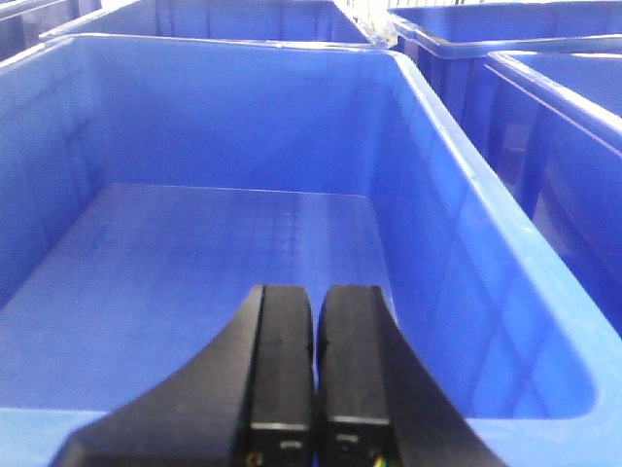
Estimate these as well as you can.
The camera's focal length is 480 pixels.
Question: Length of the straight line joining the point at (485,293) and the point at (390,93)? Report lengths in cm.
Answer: Somewhere around 28.6cm.

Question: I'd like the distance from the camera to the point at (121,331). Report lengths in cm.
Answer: Depth: 34.6cm.

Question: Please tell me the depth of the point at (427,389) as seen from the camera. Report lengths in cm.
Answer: Close to 8.2cm.

